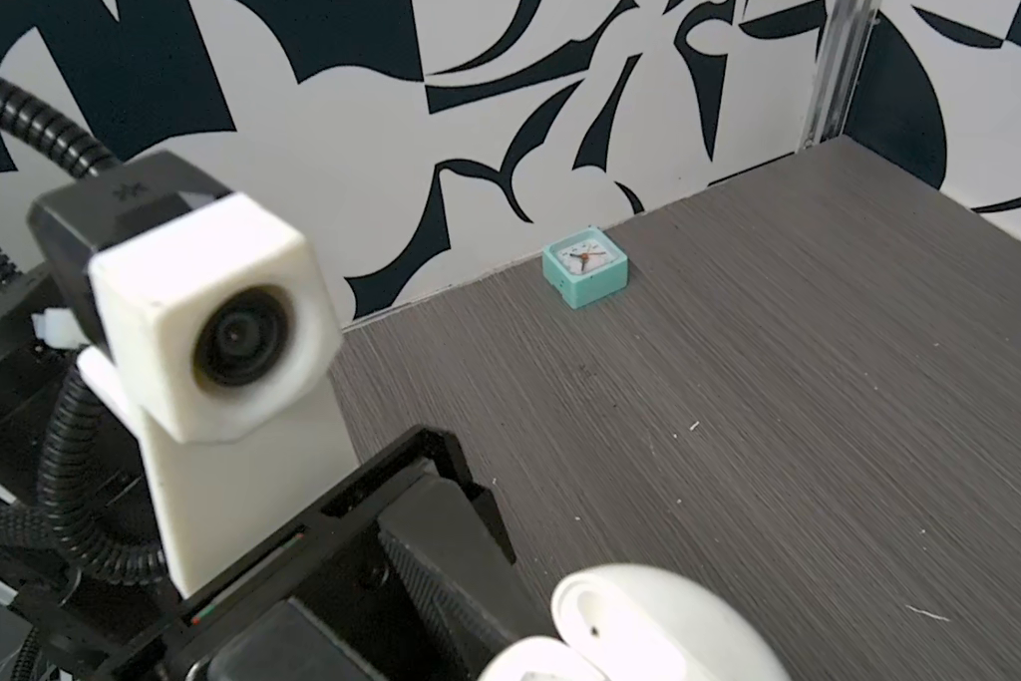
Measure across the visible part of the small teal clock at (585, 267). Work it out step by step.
Actual span ≈ 7.1 cm
Edges: (550, 283), (621, 251)
Apparent span = √((621 - 550)² + (283 - 251)²) = 78 px
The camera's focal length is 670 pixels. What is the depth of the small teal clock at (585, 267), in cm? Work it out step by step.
Distance = focal length × actual span / apparent span = 670 × 7.1 / 78 = 61.0 cm
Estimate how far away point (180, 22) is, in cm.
48.1
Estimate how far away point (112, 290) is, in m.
0.10
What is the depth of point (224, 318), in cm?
11.1
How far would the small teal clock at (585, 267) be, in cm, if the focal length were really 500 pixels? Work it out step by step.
Distance = focal length × actual span / apparent span = 500 × 7.1 / 78 = 45.5 cm
